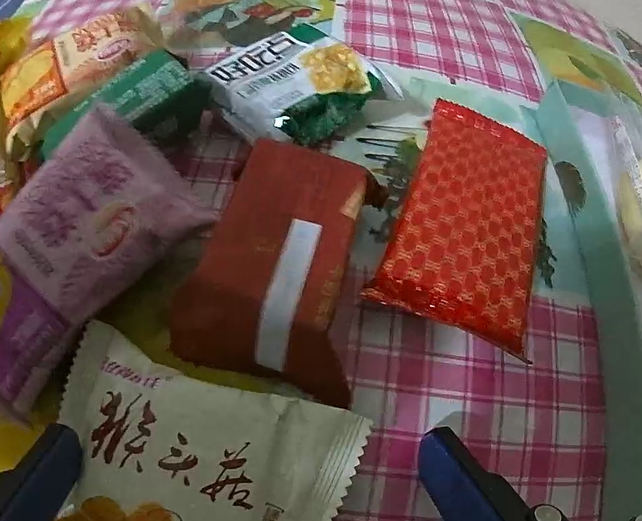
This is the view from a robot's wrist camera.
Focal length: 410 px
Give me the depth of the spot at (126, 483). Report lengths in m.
0.085 m.
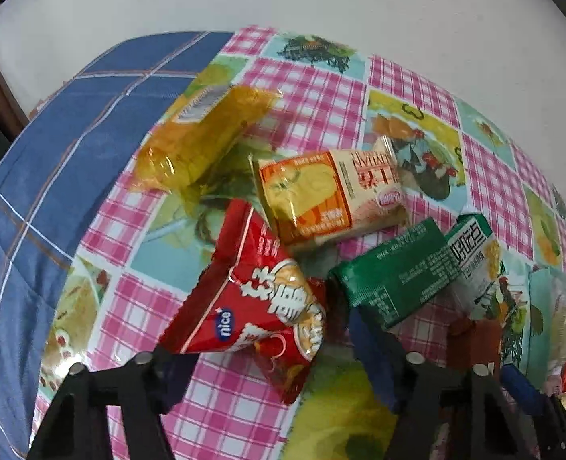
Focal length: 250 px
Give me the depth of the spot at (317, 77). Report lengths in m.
0.218 m.
